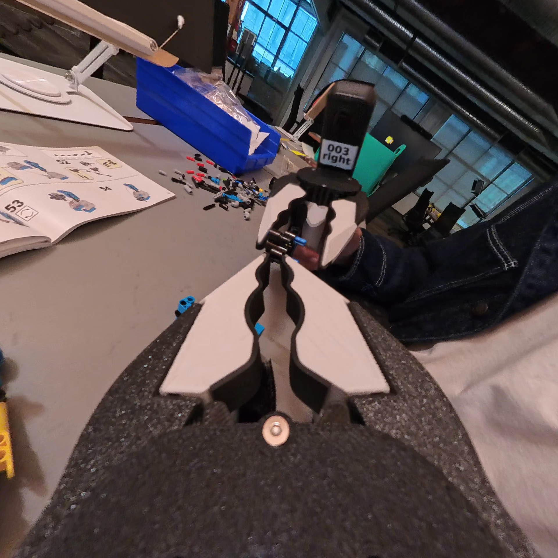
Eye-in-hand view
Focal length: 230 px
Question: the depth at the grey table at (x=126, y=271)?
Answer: 22.1 centimeters

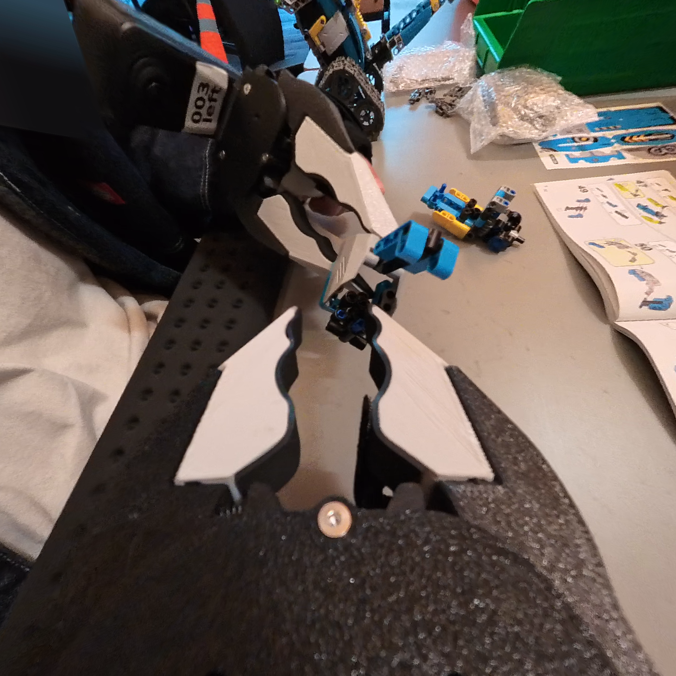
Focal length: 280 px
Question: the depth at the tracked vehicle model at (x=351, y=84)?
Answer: 36.3 centimeters

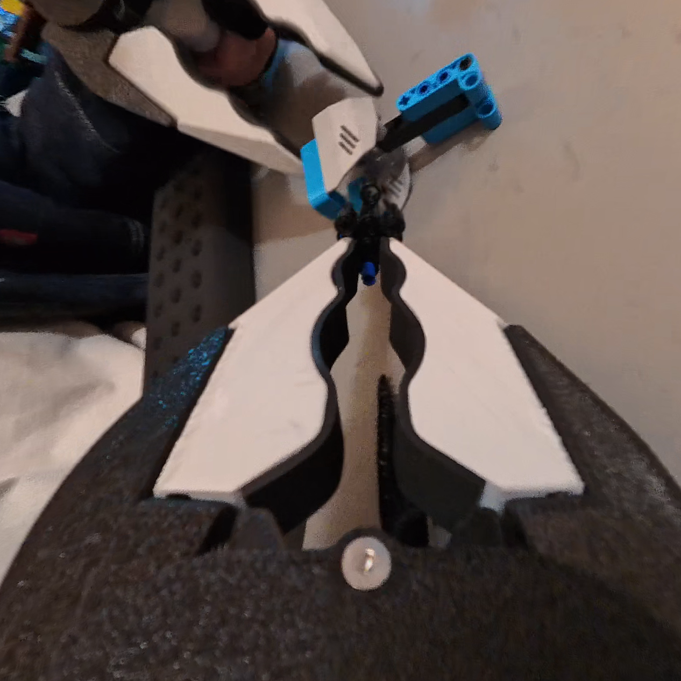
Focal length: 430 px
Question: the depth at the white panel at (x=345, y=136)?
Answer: 15.5 centimeters

